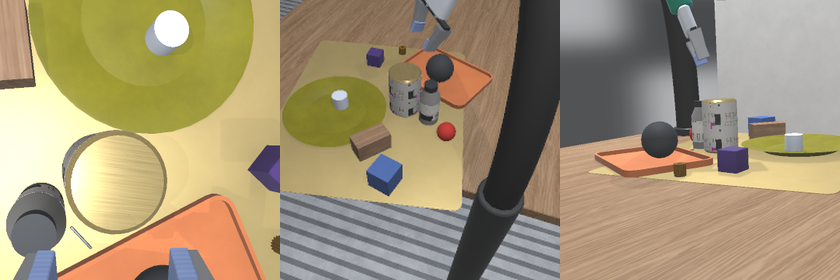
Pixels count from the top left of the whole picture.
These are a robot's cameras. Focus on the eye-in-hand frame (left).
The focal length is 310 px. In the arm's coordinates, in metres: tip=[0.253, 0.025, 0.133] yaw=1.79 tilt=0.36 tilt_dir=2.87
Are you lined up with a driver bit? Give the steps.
Driver bit: at (81, 237)
Where the gripper would land: (91, 224)
Offset right in the image ≈ 0.001 m
Offset up in the image ≈ -0.040 m
Image right, in the arm's axes = (cos(yaw), sin(yaw)) = (cos(1.79), sin(1.79)) = (-0.217, 0.976)
Image up, in the arm's axes = (-sin(yaw), cos(yaw)) = (-0.976, -0.217)
Move = offset right · image right + offset up · image up = 0.001 · (-0.217, 0.976) + (-0.040) · (-0.976, -0.217) = (0.039, 0.010) m
New position = tip + move = (0.253, 0.025) + (0.039, 0.010) = (0.292, 0.035) m
Distance to move = √(0.039² + 0.010²) = 0.040 m
Lined up (within 0.02 m)? 0.040 ≥ 0.02, so no
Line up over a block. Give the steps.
Block: at (5, 43)
Where the gripper would land: (91, 224)
Offset right in the image ≈ -0.065 m
Offset up in the image ≈ 0.141 m
Image right, in the arm's axes = (cos(yaw), sin(yaw)) = (cos(1.79), sin(1.79)) = (-0.217, 0.976)
Image up, in the arm's axes = (-sin(yaw), cos(yaw)) = (-0.976, -0.217)
Move = offset right · image right + offset up · image up = -0.065 · (-0.217, 0.976) + 0.141 · (-0.976, -0.217) = (-0.124, -0.094) m
New position = tip + move = (0.253, 0.025) + (-0.124, -0.094) = (0.129, -0.069) m
Distance to move = √((-0.124)² + (-0.094)²) = 0.156 m
Already lined up (within 0.02 m)? 0.156 ≥ 0.02, so no
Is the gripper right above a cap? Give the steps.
Cap: at (166, 33)
Where the gripper would land: (91, 224)
Offset right in the image ≈ 0.084 m
Offset up in the image ≈ 0.163 m
Image right, in the arm's axes = (cos(yaw), sin(yaw)) = (cos(1.79), sin(1.79)) = (-0.217, 0.976)
Image up, in the arm's axes = (-sin(yaw), cos(yaw)) = (-0.976, -0.217)
Move = offset right · image right + offset up · image up = 0.084 · (-0.217, 0.976) + 0.163 · (-0.976, -0.217) = (-0.177, 0.047) m
New position = tip + move = (0.253, 0.025) + (-0.177, 0.047) = (0.076, 0.072) m
Distance to move = √((-0.177)² + 0.047²) = 0.183 m
Lined up (within 0.02 m)? 0.183 ≥ 0.02, so no
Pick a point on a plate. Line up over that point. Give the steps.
Plate: at (128, 72)
Where the gripper would land: (91, 224)
Offset right in the image ≈ 0.053 m
Offset up in the image ≈ 0.129 m
Image right, in the arm's axes = (cos(yaw), sin(yaw)) = (cos(1.79), sin(1.79)) = (-0.217, 0.976)
Image up, in the arm's axes = (-sin(yaw), cos(yaw)) = (-0.976, -0.217)
Move = offset right · image right + offset up · image up = 0.053 · (-0.217, 0.976) + 0.129 · (-0.976, -0.217) = (-0.137, 0.024) m
New position = tip + move = (0.253, 0.025) + (-0.137, 0.024) = (0.116, 0.049) m
Distance to move = √((-0.137)² + 0.024²) = 0.139 m
Already lined up (within 0.02 m)? 0.139 ≥ 0.02, so no
